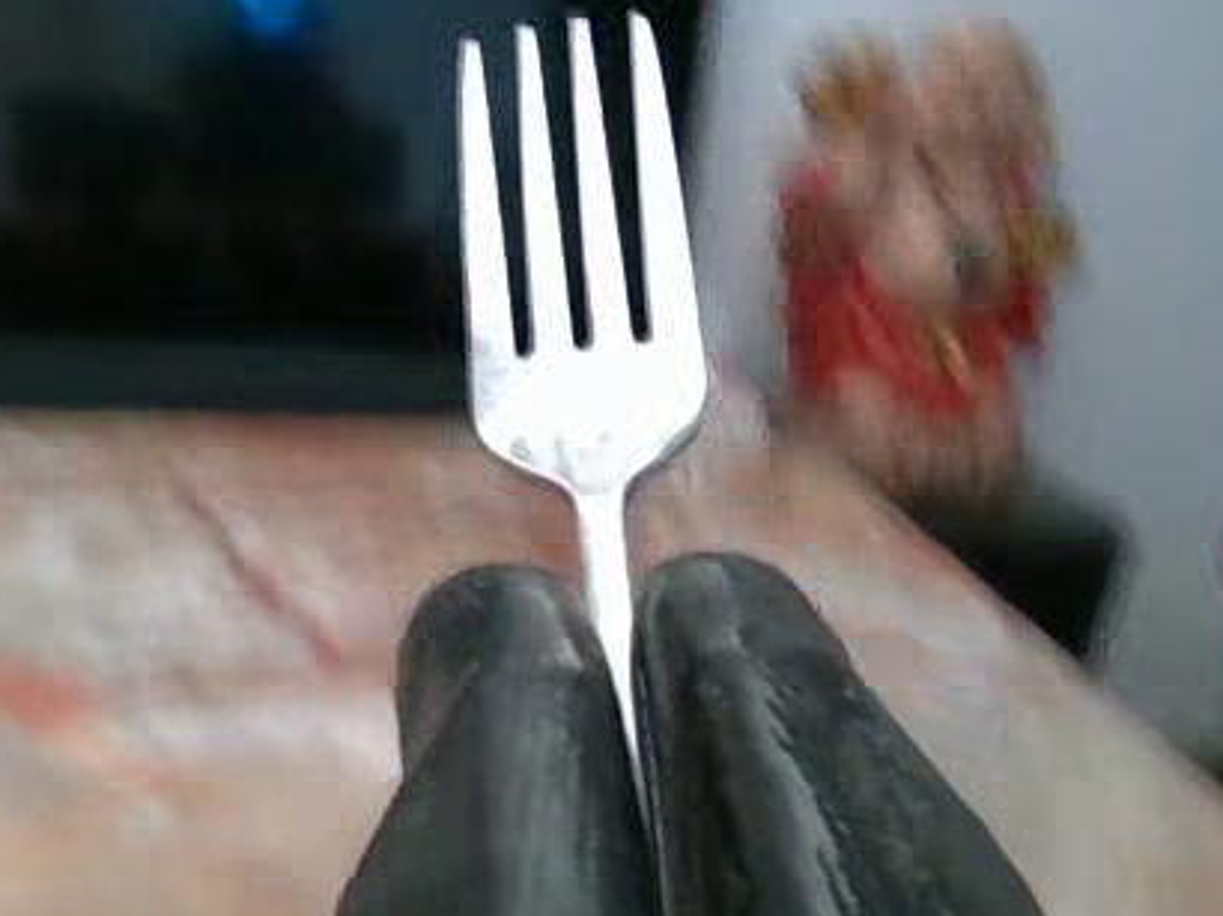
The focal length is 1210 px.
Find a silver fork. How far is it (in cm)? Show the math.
Position in the image: (586, 416)
Opposite edges: (471, 393), (706, 374)
Span in pixels = sqrt((706 - 471)^2 + (393 - 374)^2) = 236 px
True span ≈ 2.3 cm
Depth = focal length * true span / span in pixels = 1210 * 2.3 / 236 = 11.8 cm
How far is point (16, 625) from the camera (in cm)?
48.4
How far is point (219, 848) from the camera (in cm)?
35.0
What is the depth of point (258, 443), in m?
0.770
